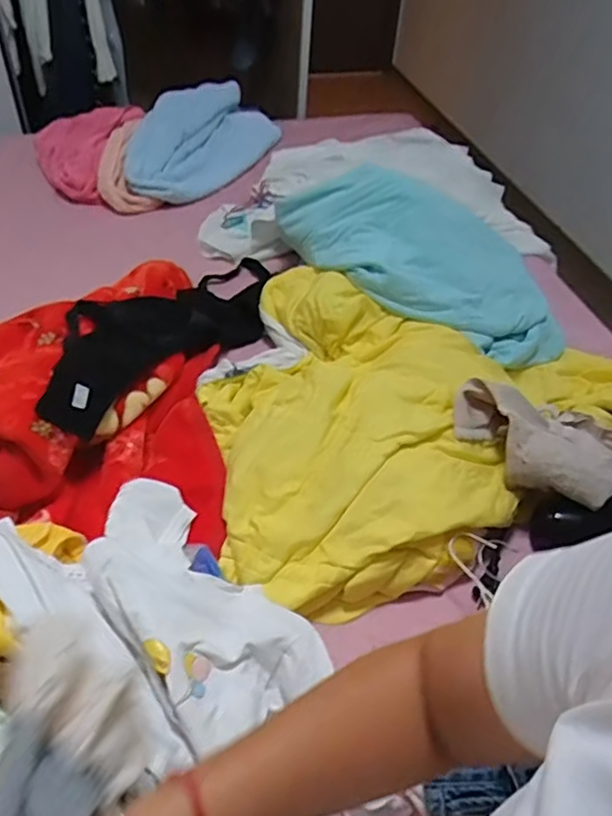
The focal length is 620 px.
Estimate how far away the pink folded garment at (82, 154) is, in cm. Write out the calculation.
Opposite edges: (48, 182), (142, 111)
Actual size ≈ 27.9 cm
Size in the image = √((142 − 48)² + (182 − 111)²) = 118 px
Distance = focal length × actual size / size in the image = 620 × 27.9 / 118 = 146.6 cm
